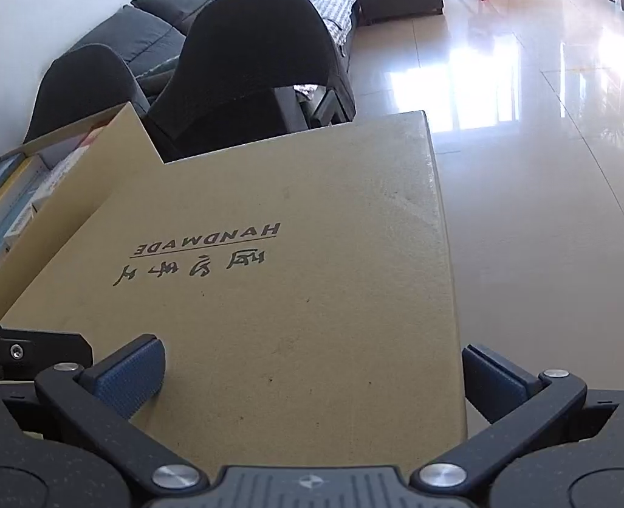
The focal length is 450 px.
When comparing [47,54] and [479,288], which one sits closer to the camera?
[479,288]

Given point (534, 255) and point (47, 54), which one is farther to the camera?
point (47, 54)

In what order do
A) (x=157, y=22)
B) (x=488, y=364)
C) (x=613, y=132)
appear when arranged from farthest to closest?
(x=157, y=22), (x=613, y=132), (x=488, y=364)

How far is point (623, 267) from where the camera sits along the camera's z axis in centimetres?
104.2

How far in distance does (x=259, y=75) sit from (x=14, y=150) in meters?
0.641

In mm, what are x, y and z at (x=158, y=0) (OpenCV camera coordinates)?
(-701, -1148, 1762)

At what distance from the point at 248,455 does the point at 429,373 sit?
0.055 meters

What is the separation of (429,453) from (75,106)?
4.733ft

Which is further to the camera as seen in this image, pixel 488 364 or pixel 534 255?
pixel 534 255

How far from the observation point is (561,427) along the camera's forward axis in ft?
0.242

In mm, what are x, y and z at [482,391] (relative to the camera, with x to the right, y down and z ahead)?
(45, 37, 112)

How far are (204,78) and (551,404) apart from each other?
110.5 centimetres

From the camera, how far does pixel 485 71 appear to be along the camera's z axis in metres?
1.992

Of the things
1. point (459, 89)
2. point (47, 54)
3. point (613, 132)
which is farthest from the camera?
point (459, 89)

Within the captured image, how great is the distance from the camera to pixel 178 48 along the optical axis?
168.1 centimetres

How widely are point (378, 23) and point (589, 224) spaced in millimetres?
2277

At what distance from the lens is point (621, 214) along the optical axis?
3.820 feet

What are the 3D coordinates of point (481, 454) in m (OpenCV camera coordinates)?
(0.026, 0.031, 0.063)

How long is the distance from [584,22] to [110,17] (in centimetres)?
263.7

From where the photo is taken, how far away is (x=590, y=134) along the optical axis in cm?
145.7

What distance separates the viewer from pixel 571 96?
65.62 inches

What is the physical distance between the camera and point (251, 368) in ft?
0.460

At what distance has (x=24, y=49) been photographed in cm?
119.8
